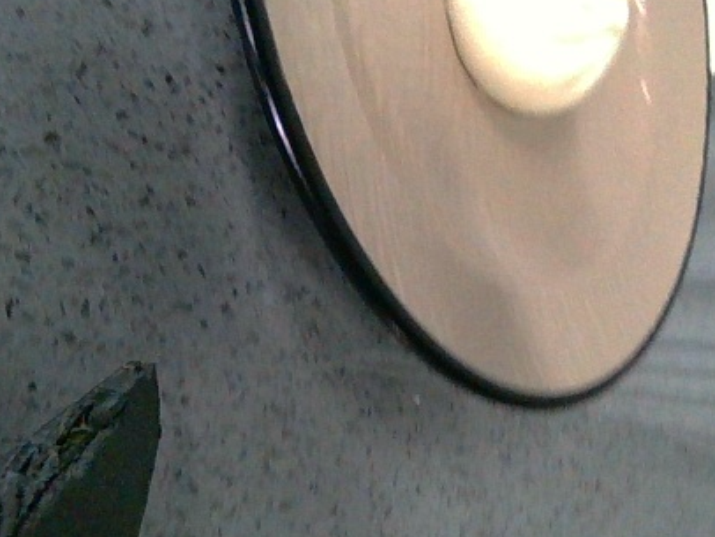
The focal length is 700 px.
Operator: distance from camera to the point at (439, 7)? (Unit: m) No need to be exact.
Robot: Its depth is about 0.19m.
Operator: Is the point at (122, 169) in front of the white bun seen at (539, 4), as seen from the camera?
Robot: yes
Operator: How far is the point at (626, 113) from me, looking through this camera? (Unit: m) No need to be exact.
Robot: 0.24m, roughly.
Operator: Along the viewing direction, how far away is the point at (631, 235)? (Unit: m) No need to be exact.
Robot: It's 0.23m away.
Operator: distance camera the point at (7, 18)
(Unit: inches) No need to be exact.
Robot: It's 5in away.
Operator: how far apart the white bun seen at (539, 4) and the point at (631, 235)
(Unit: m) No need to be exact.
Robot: I'd say 0.09m.
